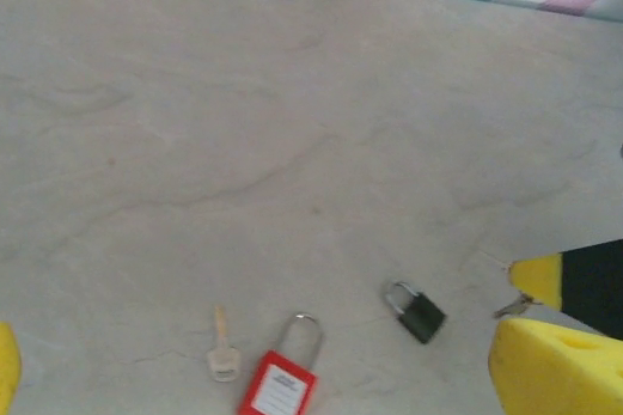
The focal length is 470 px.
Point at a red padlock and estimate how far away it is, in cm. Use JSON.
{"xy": [276, 400], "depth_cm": 30.5}
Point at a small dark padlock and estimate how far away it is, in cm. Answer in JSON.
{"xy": [420, 316], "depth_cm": 36.9}
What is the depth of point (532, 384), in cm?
8.1
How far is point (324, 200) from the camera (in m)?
0.424
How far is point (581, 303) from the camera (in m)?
0.272
